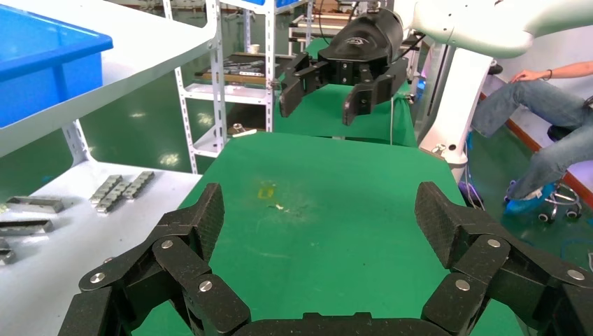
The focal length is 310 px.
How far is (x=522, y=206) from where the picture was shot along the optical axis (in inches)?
77.59

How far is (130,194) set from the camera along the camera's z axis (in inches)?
31.37

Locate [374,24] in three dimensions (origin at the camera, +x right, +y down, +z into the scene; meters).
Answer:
(0.091, -0.173, 0.357)

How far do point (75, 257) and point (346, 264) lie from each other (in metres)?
0.556

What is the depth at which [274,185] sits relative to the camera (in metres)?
0.685

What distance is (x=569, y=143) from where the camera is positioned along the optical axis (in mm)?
1583

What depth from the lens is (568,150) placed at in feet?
5.198

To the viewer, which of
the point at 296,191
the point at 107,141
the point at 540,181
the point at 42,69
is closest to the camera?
the point at 42,69

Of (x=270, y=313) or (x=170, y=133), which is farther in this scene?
(x=170, y=133)

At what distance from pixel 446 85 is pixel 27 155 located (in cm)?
284.9

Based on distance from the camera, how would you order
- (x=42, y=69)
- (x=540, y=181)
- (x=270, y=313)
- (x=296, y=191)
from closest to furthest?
(x=42, y=69), (x=270, y=313), (x=296, y=191), (x=540, y=181)

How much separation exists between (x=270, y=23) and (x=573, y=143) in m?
1.648

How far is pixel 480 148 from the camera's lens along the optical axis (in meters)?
2.816

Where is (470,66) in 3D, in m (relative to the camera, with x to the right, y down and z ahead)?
(0.959, -0.582, 1.666)

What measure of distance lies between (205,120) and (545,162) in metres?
2.435

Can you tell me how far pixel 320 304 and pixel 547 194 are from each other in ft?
7.141

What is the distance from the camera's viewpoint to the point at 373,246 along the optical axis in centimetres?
55.3

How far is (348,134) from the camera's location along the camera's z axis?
1408 millimetres

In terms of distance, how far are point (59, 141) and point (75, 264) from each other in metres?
2.267

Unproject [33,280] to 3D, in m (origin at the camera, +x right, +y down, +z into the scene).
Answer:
(-0.503, 0.207, 0.575)

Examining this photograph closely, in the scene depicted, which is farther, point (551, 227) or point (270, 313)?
point (551, 227)

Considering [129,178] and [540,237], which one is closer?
[129,178]

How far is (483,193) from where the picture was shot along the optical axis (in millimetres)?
2231
